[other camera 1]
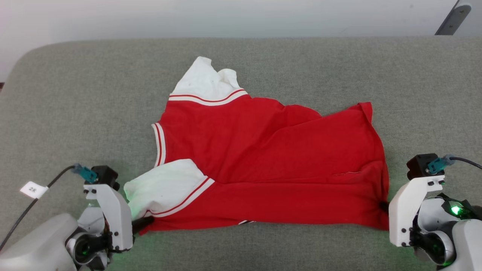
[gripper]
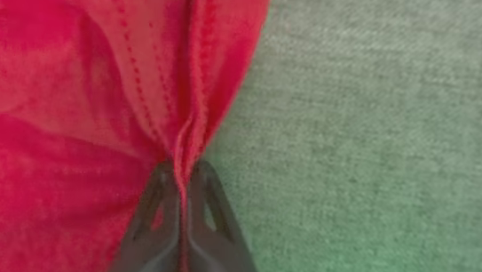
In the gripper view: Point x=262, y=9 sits 0.088 meters from the camera.
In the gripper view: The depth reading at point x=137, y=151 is 0.091 meters.
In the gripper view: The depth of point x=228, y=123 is 0.093 meters.
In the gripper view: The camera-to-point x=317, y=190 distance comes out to 0.096 meters.
